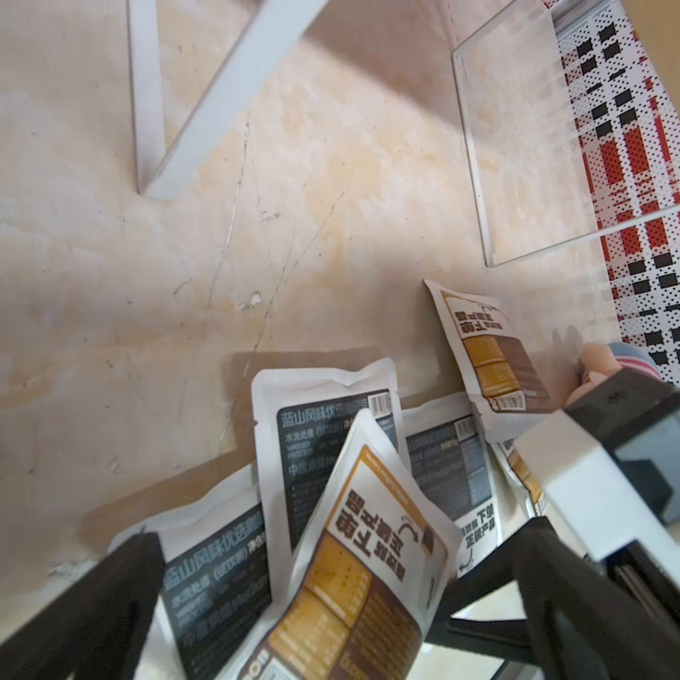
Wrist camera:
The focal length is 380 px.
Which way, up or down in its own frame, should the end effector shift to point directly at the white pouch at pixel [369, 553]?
down
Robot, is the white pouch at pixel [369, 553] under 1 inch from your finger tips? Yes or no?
no
